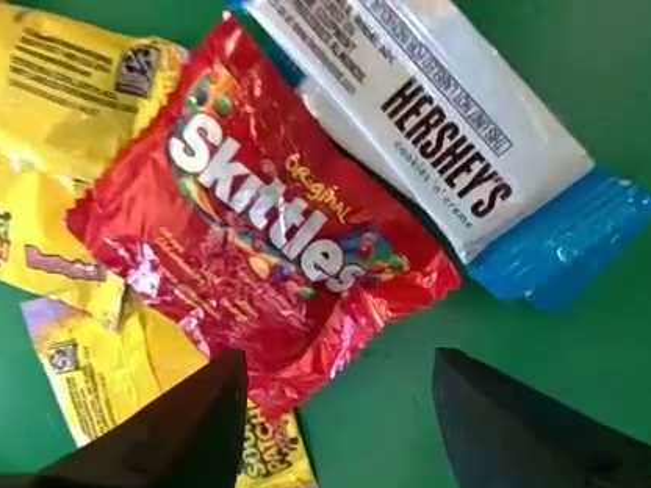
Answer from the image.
Q: If this image were shown on a transparent display and viewed from its front, is the red packet at (260, 241) to the right or left of the yellow packet at (49, 86)?
A: right
Q: If the robot clears objects from right to left in the image, which does it pick first, the red packet at (260, 241) or the yellow packet at (49, 86)?
A: the red packet
